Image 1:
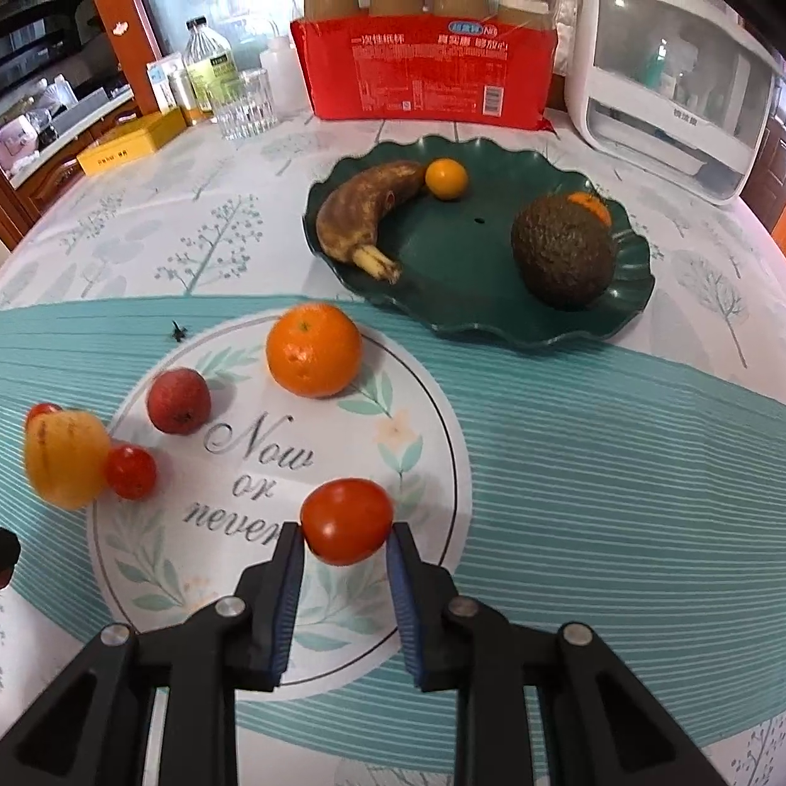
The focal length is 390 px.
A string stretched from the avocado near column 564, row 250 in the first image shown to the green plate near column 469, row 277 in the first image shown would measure 2.5 inches.
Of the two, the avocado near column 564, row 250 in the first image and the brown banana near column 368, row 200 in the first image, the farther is the brown banana.
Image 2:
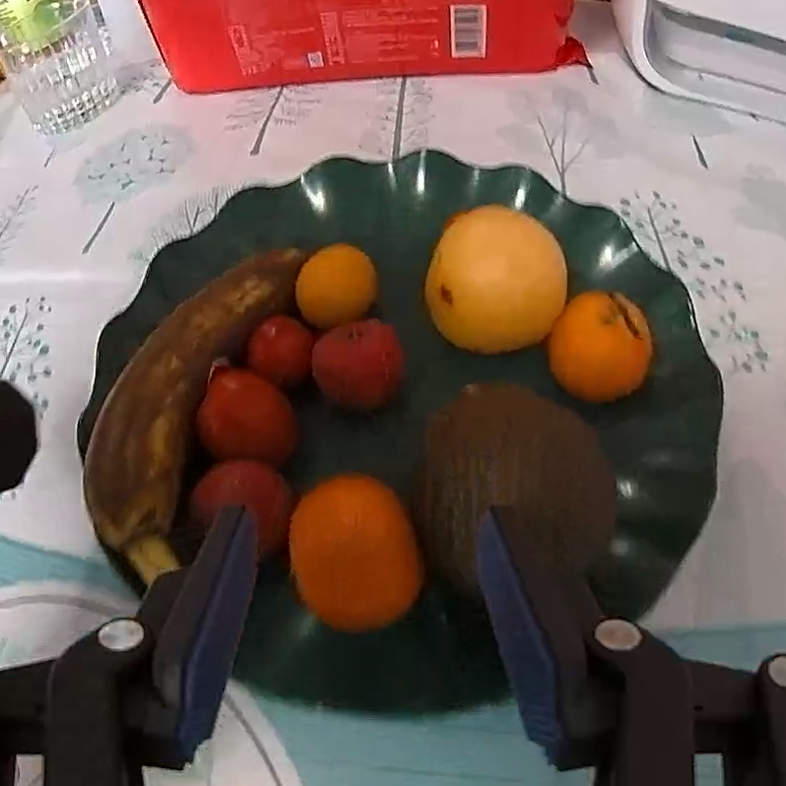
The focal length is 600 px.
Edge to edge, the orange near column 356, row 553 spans 1.5 inches.
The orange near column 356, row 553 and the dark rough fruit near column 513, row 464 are 1.9 inches apart.
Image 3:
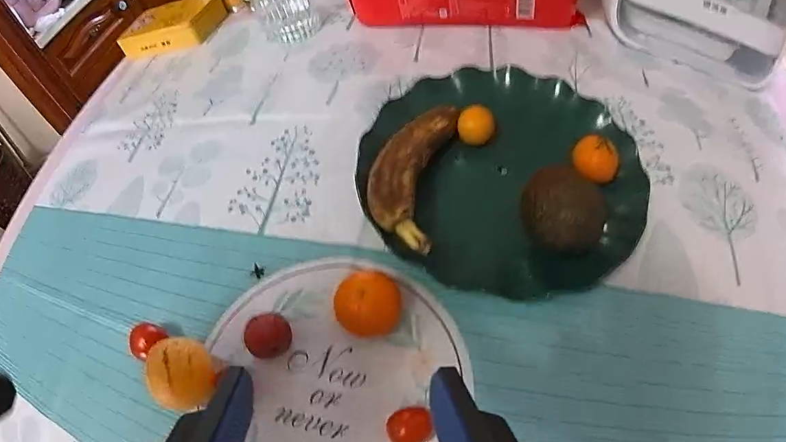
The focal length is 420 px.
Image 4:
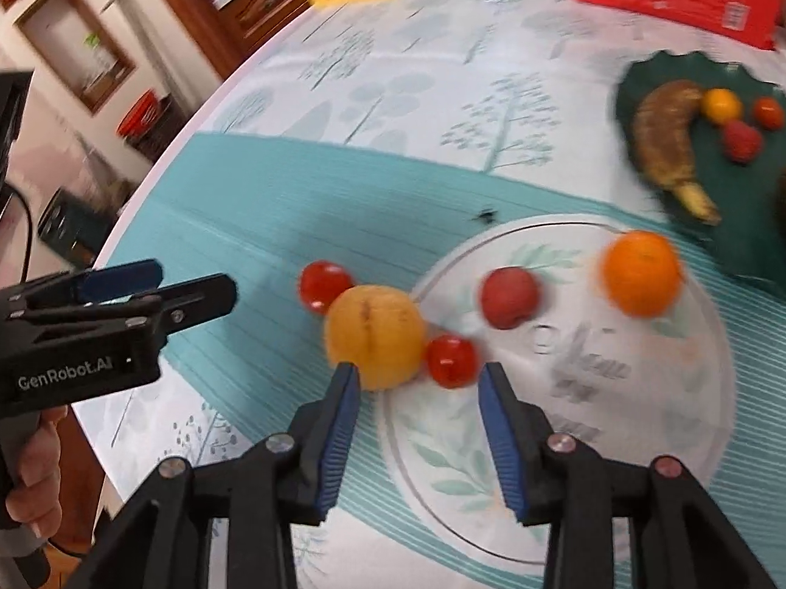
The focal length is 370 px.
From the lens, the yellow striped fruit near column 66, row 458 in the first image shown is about 5.8 inches away.
